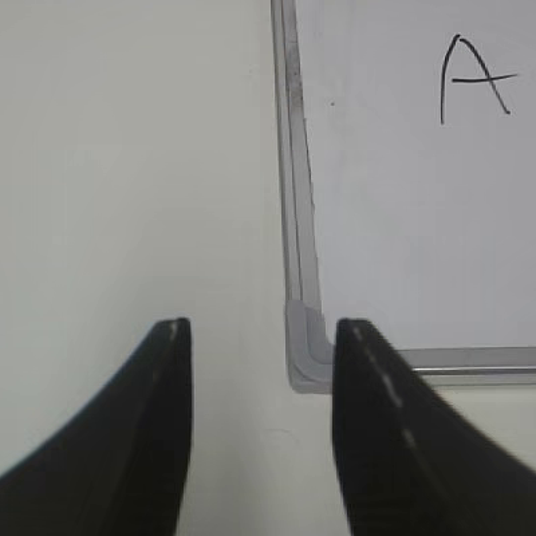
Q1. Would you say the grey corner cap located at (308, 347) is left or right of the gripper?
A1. Should be right.

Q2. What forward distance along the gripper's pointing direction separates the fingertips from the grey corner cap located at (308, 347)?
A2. Close to 20.4 centimetres.

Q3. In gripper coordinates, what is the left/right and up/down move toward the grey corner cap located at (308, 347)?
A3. Shift 3.4 centimetres right and 13.1 centimetres down.

